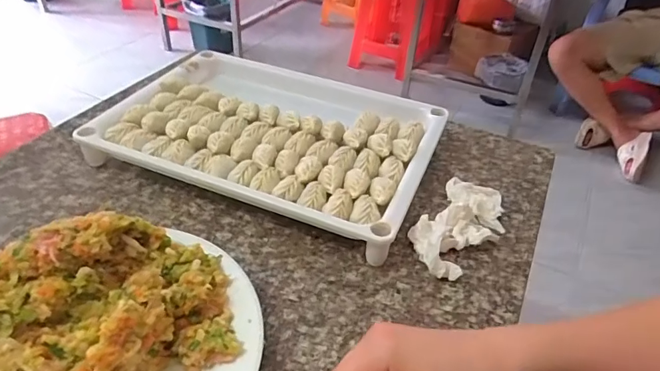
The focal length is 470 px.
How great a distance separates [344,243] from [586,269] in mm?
1253

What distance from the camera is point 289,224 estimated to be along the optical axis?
1.613ft

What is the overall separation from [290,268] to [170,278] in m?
0.11

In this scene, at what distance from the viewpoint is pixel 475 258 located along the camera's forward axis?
0.47 metres

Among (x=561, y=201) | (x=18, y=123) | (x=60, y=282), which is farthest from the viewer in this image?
(x=561, y=201)

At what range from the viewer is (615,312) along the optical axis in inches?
13.74

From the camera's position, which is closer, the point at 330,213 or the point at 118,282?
the point at 118,282

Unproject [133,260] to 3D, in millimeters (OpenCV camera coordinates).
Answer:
(-167, 64, 399)

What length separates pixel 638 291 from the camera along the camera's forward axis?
137.8 centimetres

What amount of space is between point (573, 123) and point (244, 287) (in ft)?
6.89

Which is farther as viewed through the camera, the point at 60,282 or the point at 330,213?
the point at 330,213

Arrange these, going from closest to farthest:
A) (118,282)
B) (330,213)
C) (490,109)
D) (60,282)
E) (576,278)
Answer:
(60,282), (118,282), (330,213), (576,278), (490,109)

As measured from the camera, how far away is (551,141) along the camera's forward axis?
201.0 cm

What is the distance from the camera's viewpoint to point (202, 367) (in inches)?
13.89

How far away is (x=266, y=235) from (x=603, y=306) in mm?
1253

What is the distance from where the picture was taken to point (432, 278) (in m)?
0.45

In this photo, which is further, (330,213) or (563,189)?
(563,189)

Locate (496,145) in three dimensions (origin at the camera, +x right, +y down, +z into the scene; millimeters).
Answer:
(223, -53, 629)

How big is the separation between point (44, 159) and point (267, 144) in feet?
0.89

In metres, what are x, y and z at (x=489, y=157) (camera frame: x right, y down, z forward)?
(0.207, -0.037, 0.609)

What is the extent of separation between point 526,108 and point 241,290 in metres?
2.04

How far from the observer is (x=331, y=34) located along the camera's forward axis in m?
2.73

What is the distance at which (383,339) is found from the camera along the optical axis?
0.958 feet
